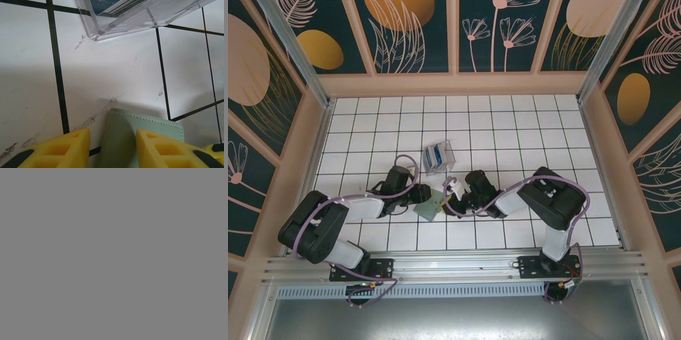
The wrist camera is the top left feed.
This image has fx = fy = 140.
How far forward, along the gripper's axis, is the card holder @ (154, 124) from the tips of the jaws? 0.011 metres
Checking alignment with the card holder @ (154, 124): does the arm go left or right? right
